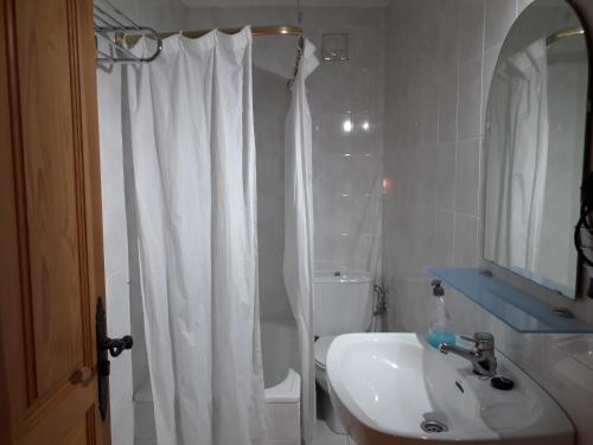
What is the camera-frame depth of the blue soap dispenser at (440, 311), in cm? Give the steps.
Opposite edges: (434, 279), (449, 344)
True size across the view ≈ 23.6 cm
Size in pixels = √((449 - 434)² + (344 - 279)²) = 67 px
Focal length ≈ 410 px
Depth = focal length × true size / size in pixels = 410 × 23.6 / 67 = 144.4 cm
